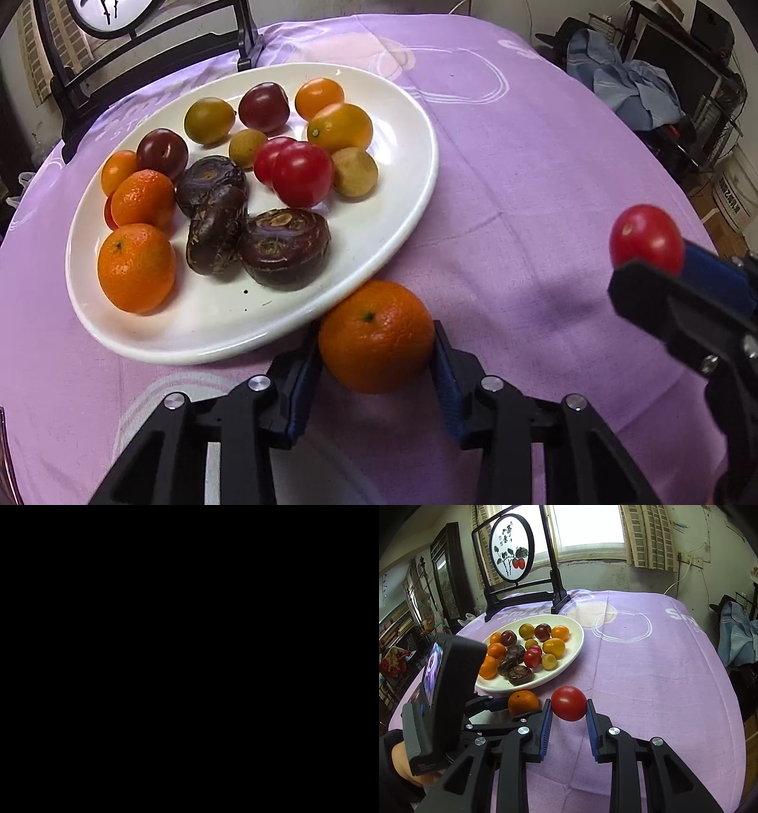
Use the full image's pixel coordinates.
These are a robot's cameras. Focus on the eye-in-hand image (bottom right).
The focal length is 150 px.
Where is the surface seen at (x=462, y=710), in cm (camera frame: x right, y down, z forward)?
(-7.3, 3.0, 7.6)

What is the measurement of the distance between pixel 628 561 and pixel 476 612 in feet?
5.332

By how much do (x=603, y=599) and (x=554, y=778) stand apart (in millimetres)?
496

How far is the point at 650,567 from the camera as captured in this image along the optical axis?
0.595 m

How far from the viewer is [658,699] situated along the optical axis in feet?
0.576

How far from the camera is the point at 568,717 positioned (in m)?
0.110

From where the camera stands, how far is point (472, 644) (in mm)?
77

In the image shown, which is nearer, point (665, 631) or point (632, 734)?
point (632, 734)

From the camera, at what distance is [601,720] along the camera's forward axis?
0.091 m

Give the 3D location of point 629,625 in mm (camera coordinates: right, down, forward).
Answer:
(143, -97, 318)

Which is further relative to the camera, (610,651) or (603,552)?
(603,552)

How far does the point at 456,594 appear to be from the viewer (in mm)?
1084

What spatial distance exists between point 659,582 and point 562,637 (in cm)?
95.6

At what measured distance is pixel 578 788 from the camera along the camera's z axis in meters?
0.117

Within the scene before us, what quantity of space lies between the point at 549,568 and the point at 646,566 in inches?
28.15

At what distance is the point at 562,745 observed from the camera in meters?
0.159

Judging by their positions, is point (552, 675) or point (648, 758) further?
point (552, 675)
